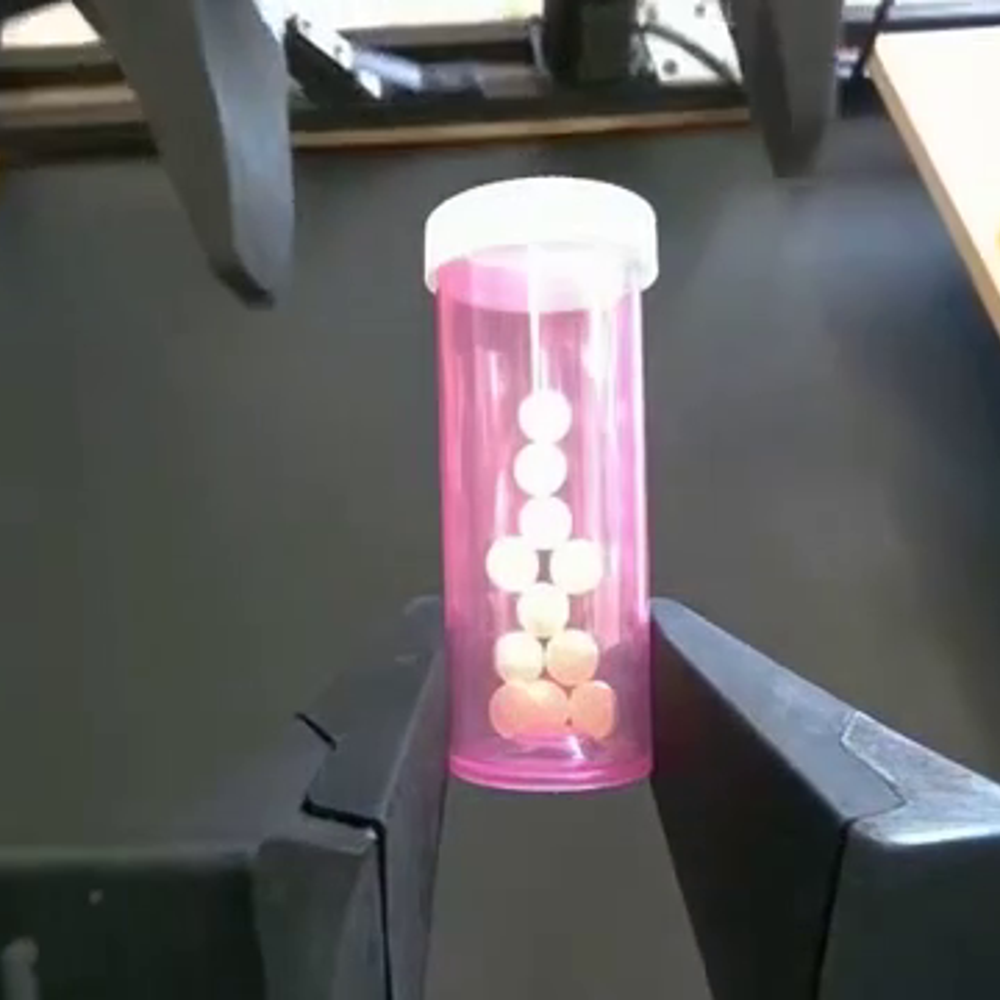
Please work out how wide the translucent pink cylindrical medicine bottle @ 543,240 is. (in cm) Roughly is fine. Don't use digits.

Two centimetres.

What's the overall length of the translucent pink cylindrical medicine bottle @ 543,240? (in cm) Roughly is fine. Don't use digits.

Six centimetres.

